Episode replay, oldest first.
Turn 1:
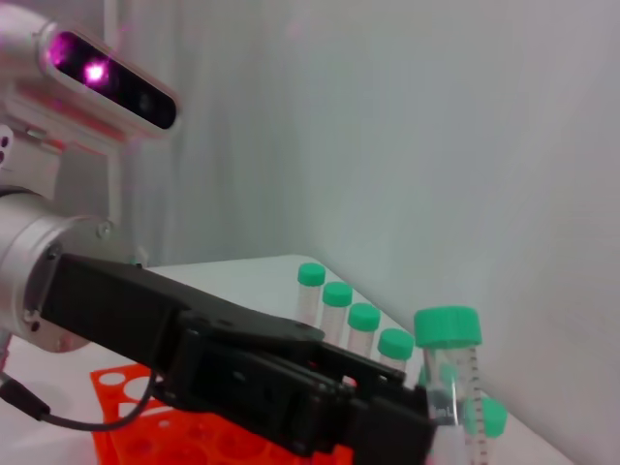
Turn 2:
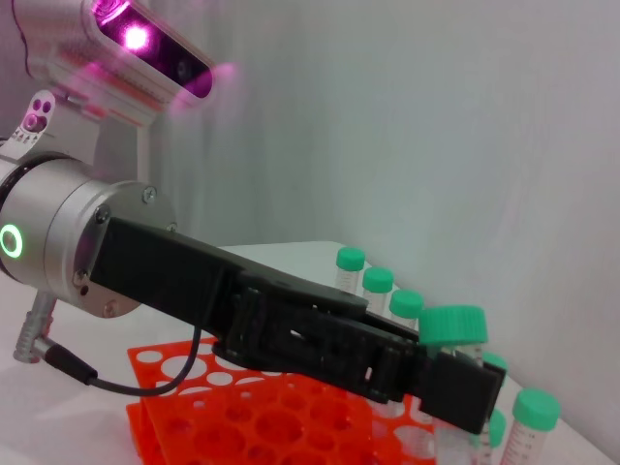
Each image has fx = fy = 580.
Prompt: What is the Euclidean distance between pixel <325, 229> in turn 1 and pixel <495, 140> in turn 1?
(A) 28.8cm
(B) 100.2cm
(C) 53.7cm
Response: A

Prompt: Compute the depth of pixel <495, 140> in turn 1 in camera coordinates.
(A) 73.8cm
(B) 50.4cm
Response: B

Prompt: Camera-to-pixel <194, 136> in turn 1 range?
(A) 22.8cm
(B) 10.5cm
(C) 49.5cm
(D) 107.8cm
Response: D

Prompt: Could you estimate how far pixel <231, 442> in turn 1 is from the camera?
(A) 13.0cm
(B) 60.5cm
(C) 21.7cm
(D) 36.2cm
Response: D

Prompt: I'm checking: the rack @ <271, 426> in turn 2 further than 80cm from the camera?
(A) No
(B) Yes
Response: A

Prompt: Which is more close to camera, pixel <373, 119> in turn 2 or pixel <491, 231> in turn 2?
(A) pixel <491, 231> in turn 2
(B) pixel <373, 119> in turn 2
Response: A

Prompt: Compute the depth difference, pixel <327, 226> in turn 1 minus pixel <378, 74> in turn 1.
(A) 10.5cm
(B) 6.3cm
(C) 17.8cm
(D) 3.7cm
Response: A

